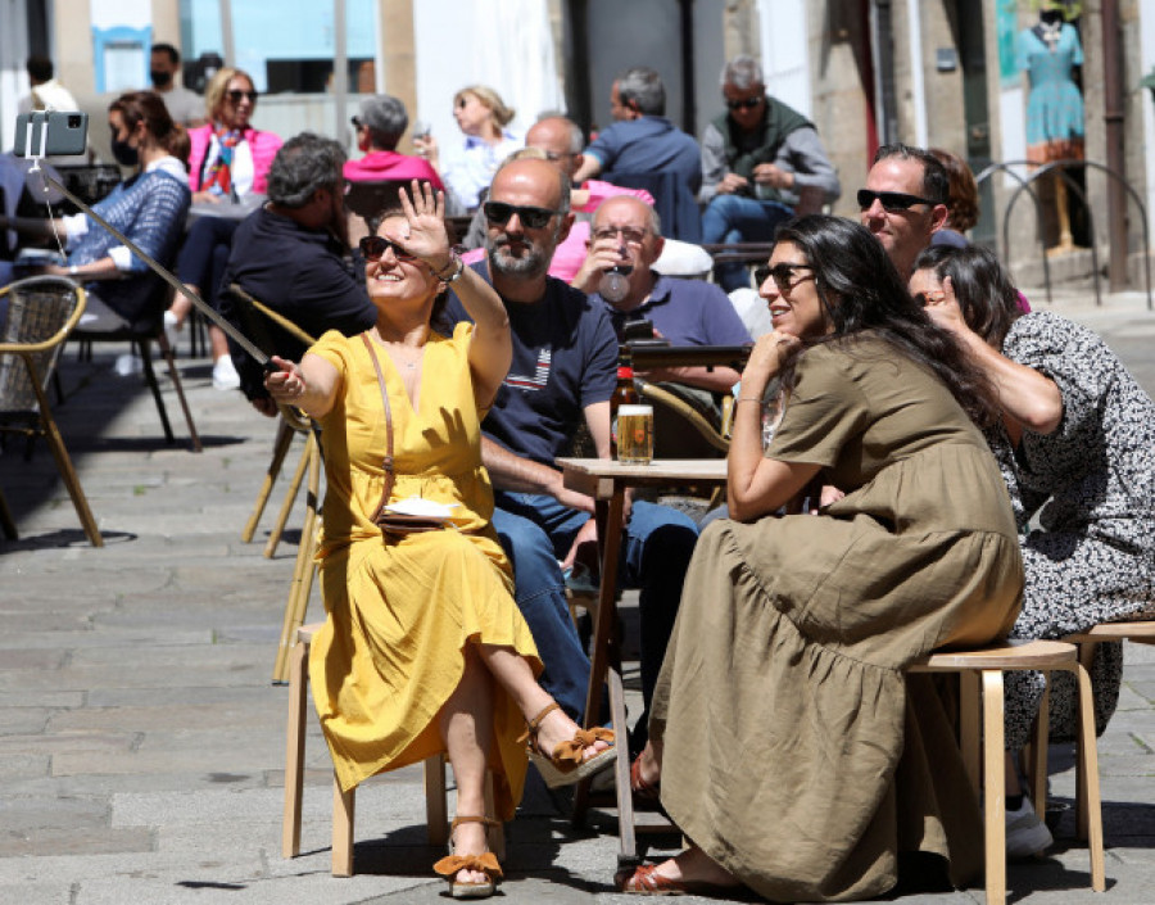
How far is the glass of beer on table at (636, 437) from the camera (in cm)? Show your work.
Edge pixels: (635, 404), (635, 463)
Physical span: about 13.5 cm
Span in pixels = 463 - 404 = 59 px
Focal length: about 4400 px
Distance from the camera = focal length * physical span / span in pixels = 4400 * 13.5 / 59 = 1006.8 cm
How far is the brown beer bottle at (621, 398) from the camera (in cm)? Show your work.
Edge pixels: (630, 347), (613, 452)
Physical span: about 27.4 cm
Span in pixels = sqrt((630 - 613)^2 + (452 - 347)^2) = 106 px
Distance from the camera = focal length * physical span / span in pixels = 4400 * 27.4 / 106 = 1137.4 cm
